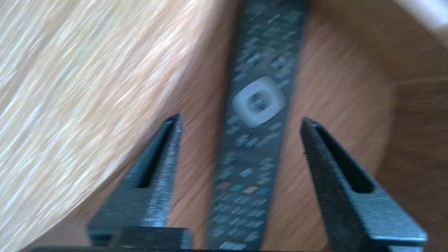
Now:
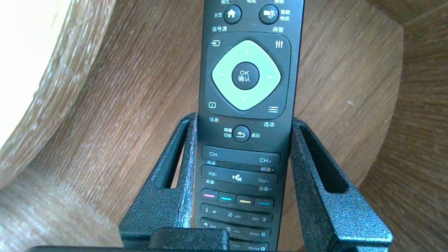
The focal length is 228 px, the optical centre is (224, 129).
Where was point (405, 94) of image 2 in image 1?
[396, 139]
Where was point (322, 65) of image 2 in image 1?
[330, 110]
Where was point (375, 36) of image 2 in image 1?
[372, 89]
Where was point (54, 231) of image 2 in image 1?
out of view
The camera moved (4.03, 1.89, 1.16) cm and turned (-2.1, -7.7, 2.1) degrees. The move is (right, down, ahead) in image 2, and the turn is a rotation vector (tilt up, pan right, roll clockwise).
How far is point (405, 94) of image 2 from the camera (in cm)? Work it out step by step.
Match in image 1: (396, 139)
Lens distortion: small
With the camera's turn undone = (396, 139) rotated by (2.1, 7.7, -2.1) degrees = (450, 124)
Disparity in x = 450 - 405 = 45 px
Pixels from centre = 450 - 224 = 226 px
Depth = (focal length * move right - pixels from centre * move ahead) / disparity = (228 * 4.03 - 226 * 1.16) / 45 = (918.84 - 262.16) / 45 = 656.68 / 45 = 14.6 cm
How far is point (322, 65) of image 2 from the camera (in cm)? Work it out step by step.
Match in image 1: (330, 110)
Lens distortion: small
With the camera's turn undone = (330, 110) rotated by (2.1, 7.7, -2.1) degrees = (370, 95)
Disparity in x = 370 - 322 = 48 px
Pixels from centre = 370 - 224 = 146 px
Depth = (focal length * move right - pixels from centre * move ahead) / disparity = (228 * 4.03 - 146 * 1.16) / 48 = (918.84 - 169.36) / 48 = 749.48 / 48 = 15.6 cm
